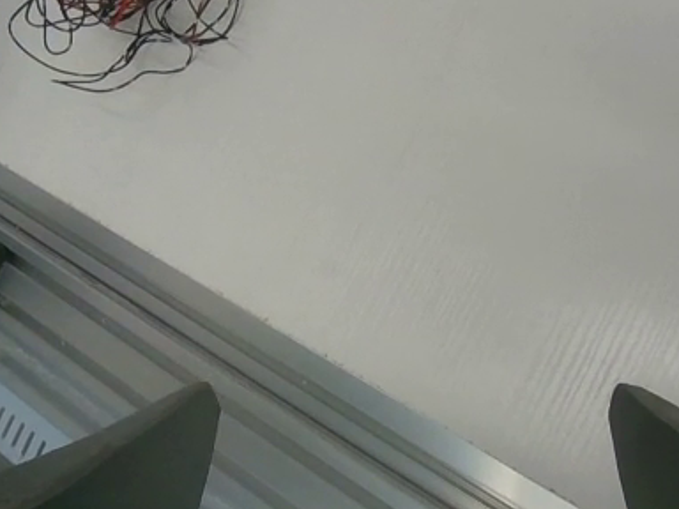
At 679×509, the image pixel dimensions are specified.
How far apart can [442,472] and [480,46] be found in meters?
0.24

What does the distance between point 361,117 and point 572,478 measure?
0.24m

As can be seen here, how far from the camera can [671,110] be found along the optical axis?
34.5 centimetres

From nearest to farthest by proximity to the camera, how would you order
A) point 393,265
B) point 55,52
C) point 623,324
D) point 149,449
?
point 149,449
point 623,324
point 393,265
point 55,52

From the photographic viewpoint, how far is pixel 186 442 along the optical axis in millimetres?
125

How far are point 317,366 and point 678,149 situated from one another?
0.23m

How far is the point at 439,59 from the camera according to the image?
0.41 meters

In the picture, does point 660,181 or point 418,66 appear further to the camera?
point 418,66

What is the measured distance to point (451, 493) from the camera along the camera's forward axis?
34.6 centimetres

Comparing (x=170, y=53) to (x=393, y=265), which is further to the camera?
(x=170, y=53)

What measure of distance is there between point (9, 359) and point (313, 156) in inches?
10.33

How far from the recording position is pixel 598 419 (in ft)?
1.07

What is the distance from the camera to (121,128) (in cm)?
50.0

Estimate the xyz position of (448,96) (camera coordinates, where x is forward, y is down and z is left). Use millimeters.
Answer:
(401, -91, -64)

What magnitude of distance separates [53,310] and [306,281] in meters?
0.20

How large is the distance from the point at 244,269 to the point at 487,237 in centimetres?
15.2

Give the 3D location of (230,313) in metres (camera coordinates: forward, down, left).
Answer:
(0.430, 0.037, 0.066)

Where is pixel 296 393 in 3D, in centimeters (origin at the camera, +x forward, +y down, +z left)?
(39.9, 8.1, 2.5)

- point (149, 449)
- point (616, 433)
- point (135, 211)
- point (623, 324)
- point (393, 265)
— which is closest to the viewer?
point (149, 449)

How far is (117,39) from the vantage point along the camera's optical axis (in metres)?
0.52

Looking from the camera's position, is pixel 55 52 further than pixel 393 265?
Yes

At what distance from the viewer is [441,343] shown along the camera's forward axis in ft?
1.21

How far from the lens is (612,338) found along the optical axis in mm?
332
